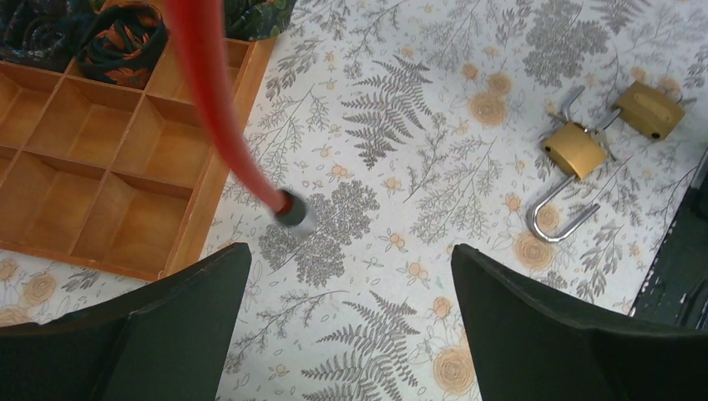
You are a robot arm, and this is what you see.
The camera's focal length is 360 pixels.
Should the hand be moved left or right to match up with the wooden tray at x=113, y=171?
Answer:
The answer is left.
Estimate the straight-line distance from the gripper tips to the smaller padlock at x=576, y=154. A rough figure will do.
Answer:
Looks like 353 mm.
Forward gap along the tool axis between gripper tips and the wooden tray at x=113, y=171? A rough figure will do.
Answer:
About 154 mm.
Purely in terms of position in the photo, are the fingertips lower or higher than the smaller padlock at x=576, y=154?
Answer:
The fingertips are lower in the photo.
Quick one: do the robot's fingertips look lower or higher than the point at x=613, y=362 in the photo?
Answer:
In the photo, the robot's fingertips appear higher than the point at x=613, y=362.
